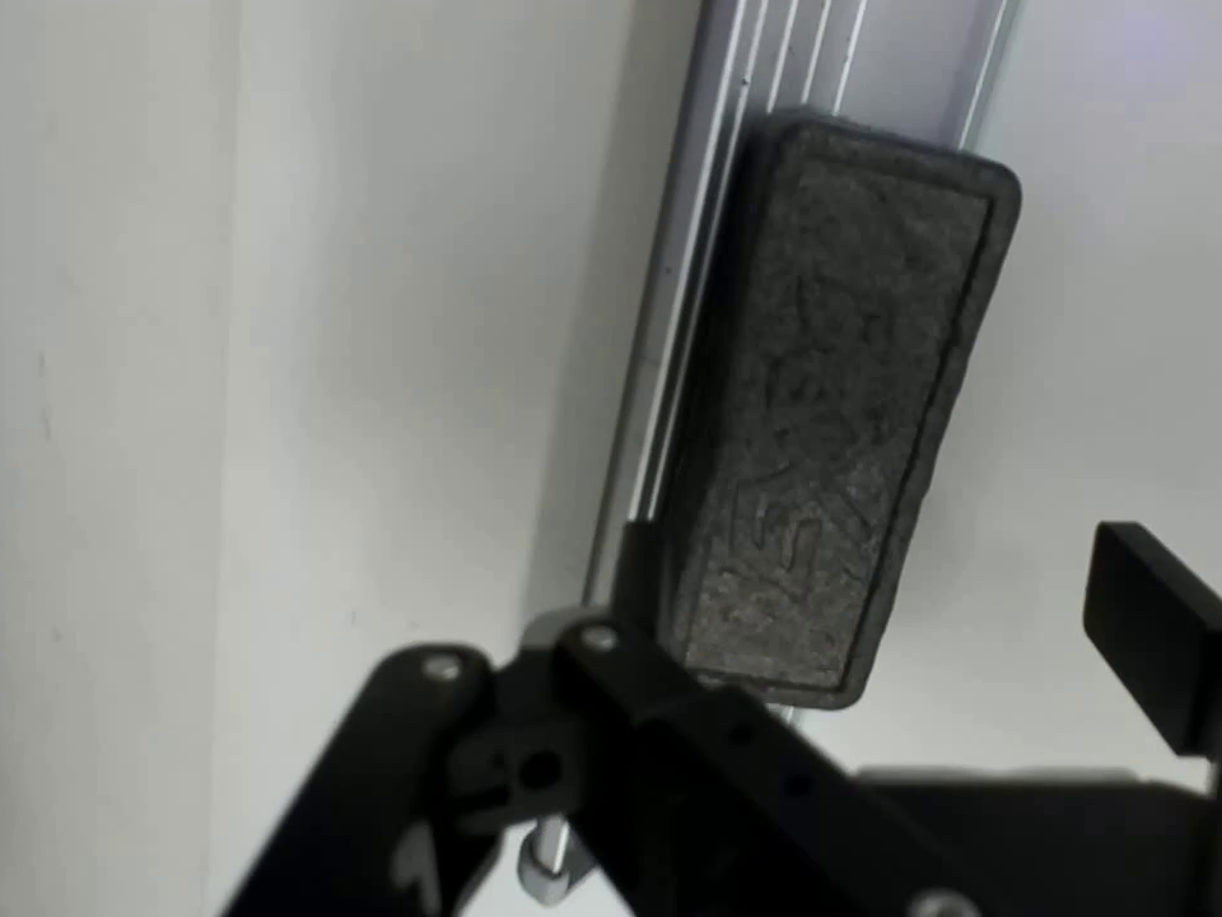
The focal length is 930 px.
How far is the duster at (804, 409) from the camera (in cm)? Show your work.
Actual size ≈ 5.5 cm
Endpoints: (685, 376), (938, 447)
Size in the image = √((938 − 685)² + (447 − 376)²) = 263 px
Depth = focal length × actual size ÷ size in the image = 930 × 5.5 ÷ 263 = 19.4 cm
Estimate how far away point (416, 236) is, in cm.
31.6
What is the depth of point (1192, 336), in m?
0.211
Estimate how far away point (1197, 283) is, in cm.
20.7
